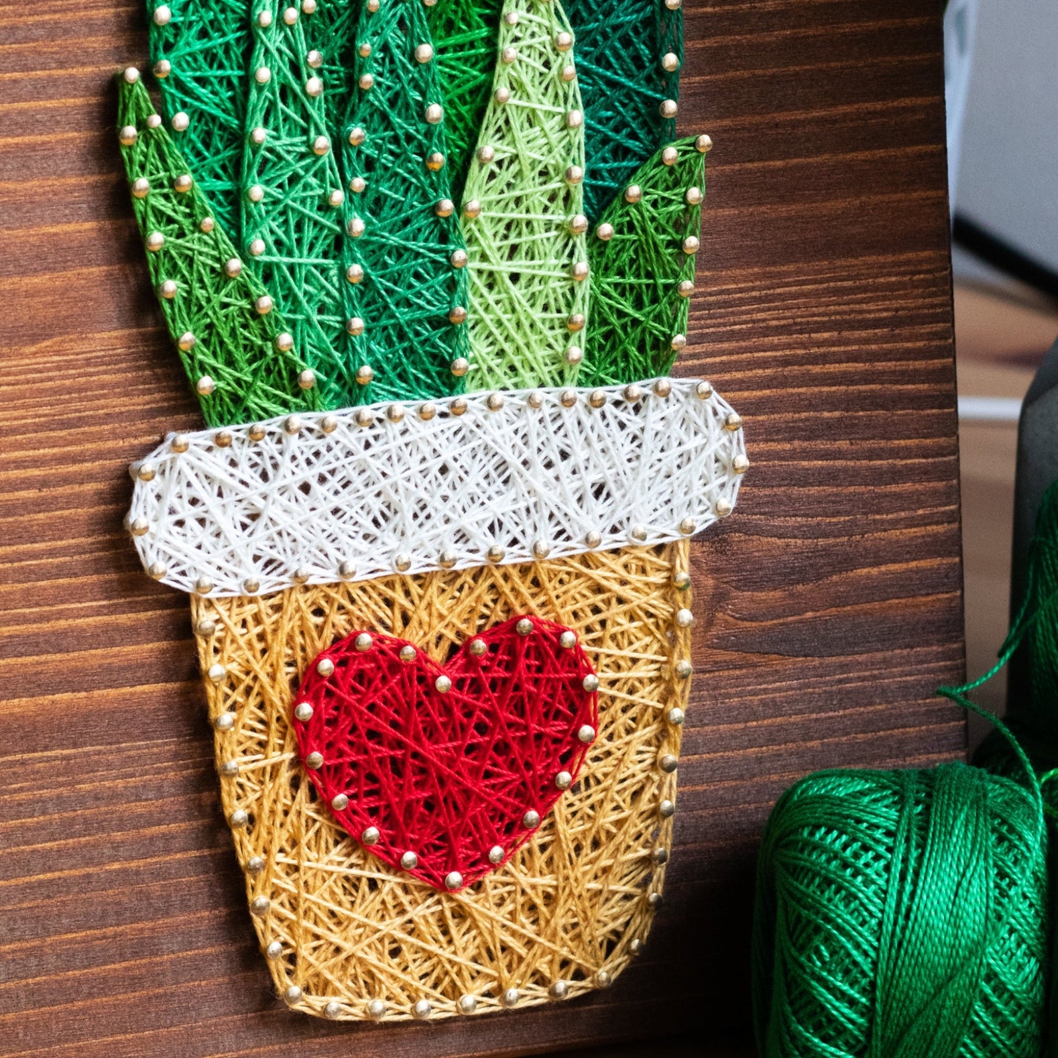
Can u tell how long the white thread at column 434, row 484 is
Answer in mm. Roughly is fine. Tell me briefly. It measures roughly 99 millimeters.
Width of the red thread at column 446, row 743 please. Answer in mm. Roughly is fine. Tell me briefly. Around 48 millimeters across.
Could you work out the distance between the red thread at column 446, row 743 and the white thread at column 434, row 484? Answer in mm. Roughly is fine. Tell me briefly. Roughly 43 millimeters.
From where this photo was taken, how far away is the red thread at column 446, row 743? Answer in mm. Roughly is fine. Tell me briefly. I'd say 348 millimeters.
